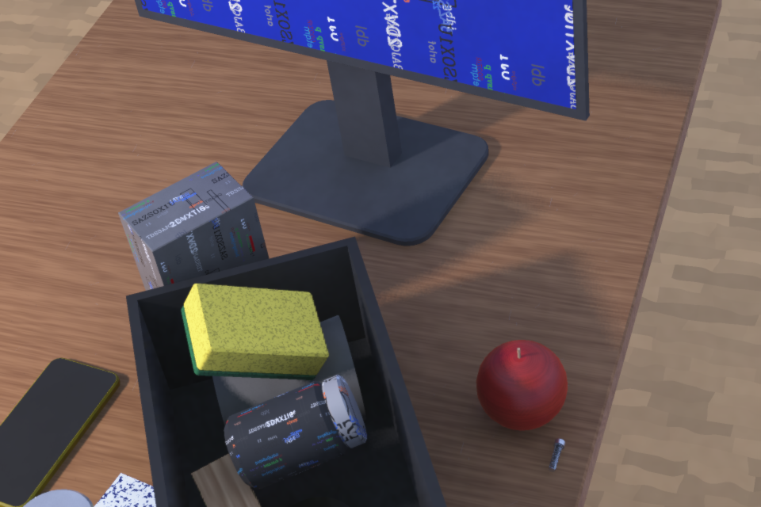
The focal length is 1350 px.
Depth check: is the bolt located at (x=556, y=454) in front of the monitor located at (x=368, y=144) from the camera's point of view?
Yes.
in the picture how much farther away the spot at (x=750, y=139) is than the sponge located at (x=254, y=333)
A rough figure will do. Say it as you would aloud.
One thousand five hundred forty-five millimetres.
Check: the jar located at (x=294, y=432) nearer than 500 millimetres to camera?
No.
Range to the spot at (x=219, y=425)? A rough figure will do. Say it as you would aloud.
One thousand one hundred seventy-seven millimetres.
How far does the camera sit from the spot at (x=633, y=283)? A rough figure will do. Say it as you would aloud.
One thousand two hundred forty millimetres.
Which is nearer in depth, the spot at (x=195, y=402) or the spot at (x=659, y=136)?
The spot at (x=195, y=402).
